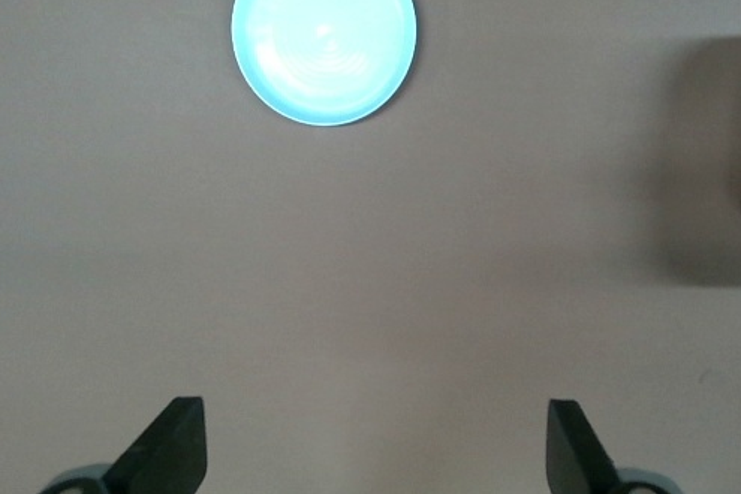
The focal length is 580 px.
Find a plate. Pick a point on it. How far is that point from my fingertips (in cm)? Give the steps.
Where the fingertips would meet: at (375, 432), depth ≈ 16.4 cm
Plate: at (322, 18), depth ≈ 58.2 cm
Forward = object depth - fingertip depth = 58.2 - 16.4 = 41.8 cm
Right of the fingertips ≈ -7.9 cm
Down from the fingertips ≈ -25.8 cm
Total distance = √(forward² + right² + down²) = √(41.8² + (-7.9)² + (-25.8)²) = 49.8 cm
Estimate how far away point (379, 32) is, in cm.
58.2
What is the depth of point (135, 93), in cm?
61.1
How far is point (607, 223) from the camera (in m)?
0.611
